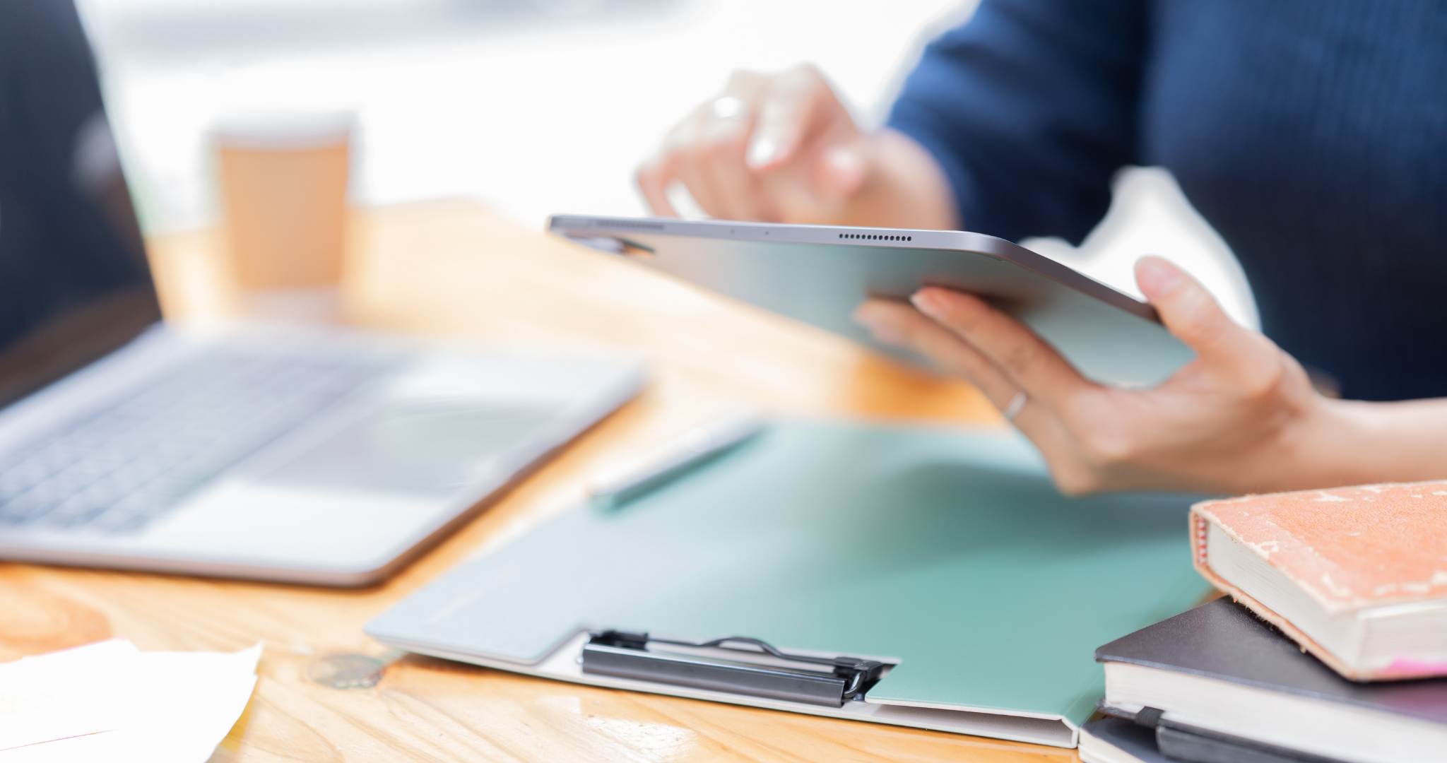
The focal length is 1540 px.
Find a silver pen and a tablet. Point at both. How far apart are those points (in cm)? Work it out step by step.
Silver pen: at (675, 458), depth ≈ 60.1 cm
Tablet: at (896, 271), depth ≈ 46.3 cm
Difference across the image ≈ 9.5 cm
Depth difference = 60.1 - 46.3 = 13.8 cm
Straight-line distance = √(difference across the image² + depth difference²) = √(9.5² + 13.8²) = 16.8 cm
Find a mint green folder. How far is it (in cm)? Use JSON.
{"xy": [841, 578], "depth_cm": 50.4}
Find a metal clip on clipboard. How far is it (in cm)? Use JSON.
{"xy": [731, 670], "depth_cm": 44.6}
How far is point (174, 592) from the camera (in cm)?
52.3
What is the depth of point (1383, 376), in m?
0.696
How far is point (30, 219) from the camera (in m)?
0.614
